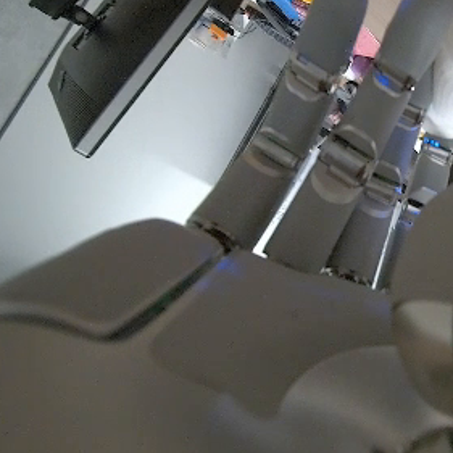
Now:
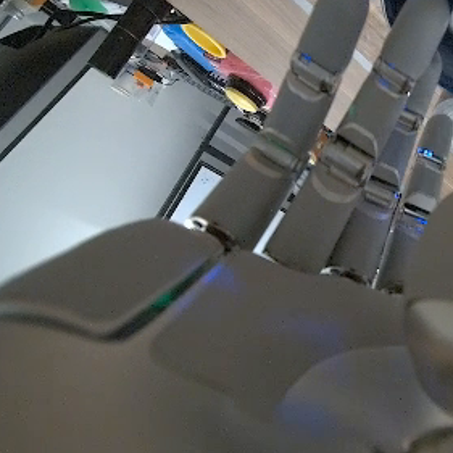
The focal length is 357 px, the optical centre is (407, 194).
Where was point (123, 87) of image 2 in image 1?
[200, 40]
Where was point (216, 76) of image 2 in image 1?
[298, 24]
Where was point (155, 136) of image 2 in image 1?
[227, 88]
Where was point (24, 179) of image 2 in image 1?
[121, 125]
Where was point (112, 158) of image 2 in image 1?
[190, 108]
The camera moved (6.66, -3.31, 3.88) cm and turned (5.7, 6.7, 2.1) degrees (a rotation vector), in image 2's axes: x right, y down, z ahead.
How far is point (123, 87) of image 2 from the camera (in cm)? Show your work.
Same point in image 1: (200, 40)
Lens distortion: small, but non-square pixels can throw off triangulation
Depth ≈ 173.0 cm
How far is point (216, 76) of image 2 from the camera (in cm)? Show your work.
Same point in image 1: (298, 24)
Lens distortion: small, but non-square pixels can throw off triangulation
Depth ≈ 89.0 cm
